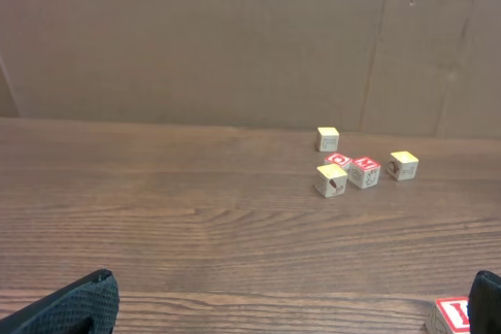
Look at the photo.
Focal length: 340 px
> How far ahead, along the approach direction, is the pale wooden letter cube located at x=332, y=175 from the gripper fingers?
approximately 30.9 centimetres
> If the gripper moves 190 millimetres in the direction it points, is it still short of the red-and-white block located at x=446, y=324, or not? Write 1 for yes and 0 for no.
0
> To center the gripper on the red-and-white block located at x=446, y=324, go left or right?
right
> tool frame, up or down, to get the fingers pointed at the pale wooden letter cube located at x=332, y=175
down
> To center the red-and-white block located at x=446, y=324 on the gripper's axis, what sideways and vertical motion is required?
12.0 centimetres right, 14.1 centimetres down
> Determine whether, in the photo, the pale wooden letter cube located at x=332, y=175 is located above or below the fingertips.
above
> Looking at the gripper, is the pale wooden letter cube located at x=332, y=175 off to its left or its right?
right
